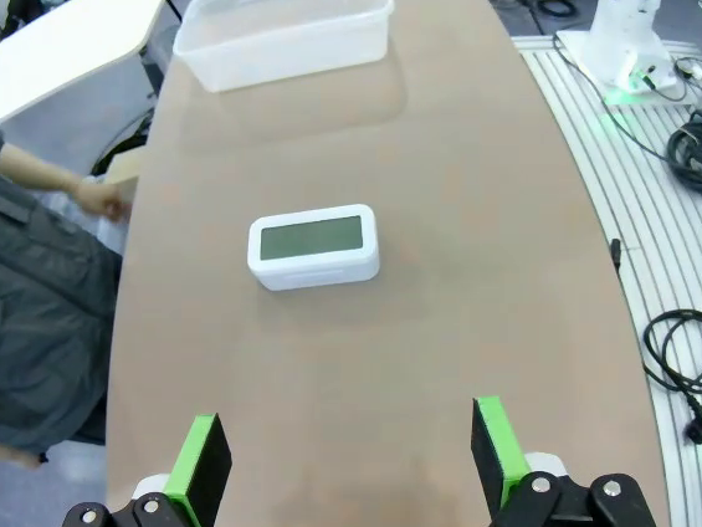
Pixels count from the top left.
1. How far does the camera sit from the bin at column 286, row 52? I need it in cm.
Roughly 58.7 centimetres
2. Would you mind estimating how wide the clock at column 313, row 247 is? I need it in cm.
Roughly 8.0 centimetres
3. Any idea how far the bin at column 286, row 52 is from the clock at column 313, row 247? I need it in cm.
Roughly 32.9 centimetres
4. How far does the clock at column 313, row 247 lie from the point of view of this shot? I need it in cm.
Roughly 46.1 centimetres
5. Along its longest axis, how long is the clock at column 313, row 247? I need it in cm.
Roughly 13.6 centimetres
